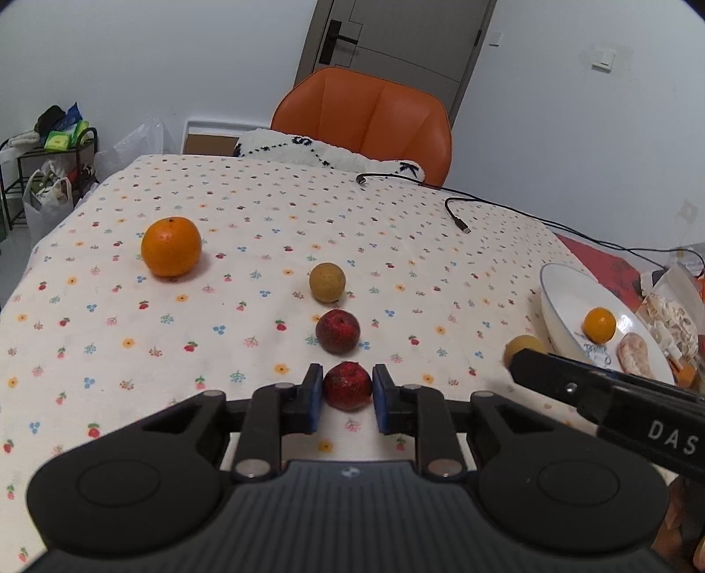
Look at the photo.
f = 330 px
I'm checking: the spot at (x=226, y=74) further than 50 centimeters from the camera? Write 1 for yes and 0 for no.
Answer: 1
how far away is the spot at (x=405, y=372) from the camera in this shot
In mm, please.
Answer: 194 millimeters.
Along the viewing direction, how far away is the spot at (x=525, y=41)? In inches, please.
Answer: 39.4 inches.
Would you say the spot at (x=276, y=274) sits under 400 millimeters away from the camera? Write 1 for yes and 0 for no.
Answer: 1
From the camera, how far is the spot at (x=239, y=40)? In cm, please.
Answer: 109.5 centimeters.
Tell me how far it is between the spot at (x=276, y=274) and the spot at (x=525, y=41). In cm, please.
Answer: 162.8 centimeters.
